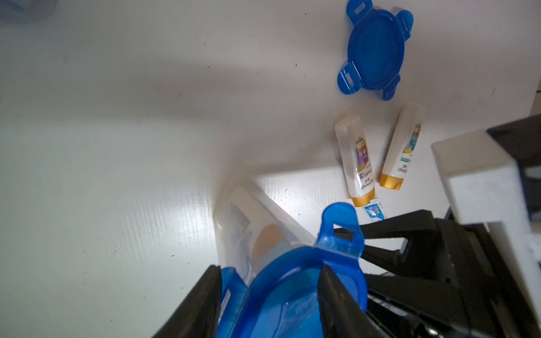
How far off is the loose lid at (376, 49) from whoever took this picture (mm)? 236
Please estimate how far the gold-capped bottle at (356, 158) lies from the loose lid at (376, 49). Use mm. 129
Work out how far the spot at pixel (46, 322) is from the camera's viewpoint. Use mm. 184
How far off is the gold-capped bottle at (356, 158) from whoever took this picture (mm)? 244
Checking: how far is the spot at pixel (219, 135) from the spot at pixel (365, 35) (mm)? 207
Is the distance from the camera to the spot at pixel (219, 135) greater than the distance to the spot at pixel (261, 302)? yep
